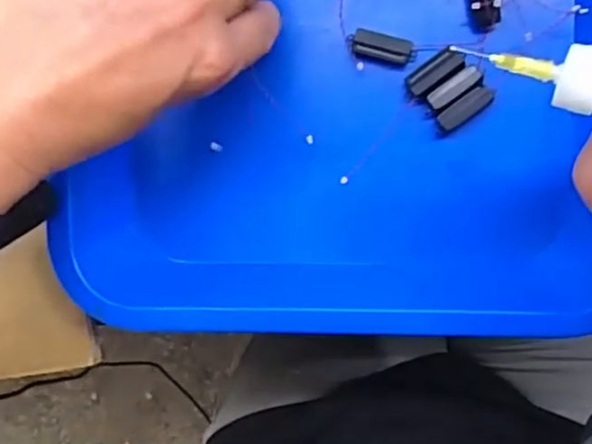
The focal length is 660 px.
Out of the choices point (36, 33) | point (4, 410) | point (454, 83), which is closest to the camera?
point (36, 33)

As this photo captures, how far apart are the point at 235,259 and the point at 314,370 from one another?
0.643 ft

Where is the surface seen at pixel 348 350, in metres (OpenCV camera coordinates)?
(0.039, 0.098, 0.500)

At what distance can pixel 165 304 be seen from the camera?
31.9 centimetres

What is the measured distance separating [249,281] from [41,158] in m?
0.13

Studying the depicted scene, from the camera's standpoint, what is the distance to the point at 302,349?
511 millimetres

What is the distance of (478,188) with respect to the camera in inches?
12.24

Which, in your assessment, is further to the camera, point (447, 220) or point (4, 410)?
point (4, 410)

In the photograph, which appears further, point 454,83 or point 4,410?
point 4,410

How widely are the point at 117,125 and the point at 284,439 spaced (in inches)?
10.72

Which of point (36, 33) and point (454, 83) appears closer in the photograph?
point (36, 33)

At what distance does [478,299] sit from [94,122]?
0.19 metres

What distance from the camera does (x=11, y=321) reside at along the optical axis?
0.34 meters

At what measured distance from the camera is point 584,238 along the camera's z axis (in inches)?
11.10

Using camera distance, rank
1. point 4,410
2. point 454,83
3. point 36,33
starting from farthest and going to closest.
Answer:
point 4,410
point 454,83
point 36,33

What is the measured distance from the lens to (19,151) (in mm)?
229

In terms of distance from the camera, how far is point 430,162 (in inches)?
12.59

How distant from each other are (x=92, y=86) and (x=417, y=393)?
0.31 m

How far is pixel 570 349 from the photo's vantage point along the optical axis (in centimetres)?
44.0

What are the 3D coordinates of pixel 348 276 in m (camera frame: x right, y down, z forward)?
(0.026, 0.028, 0.331)

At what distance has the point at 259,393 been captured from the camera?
1.670ft

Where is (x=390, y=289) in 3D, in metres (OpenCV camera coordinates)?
(0.046, 0.033, 0.326)

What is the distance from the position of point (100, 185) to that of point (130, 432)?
89.8 cm
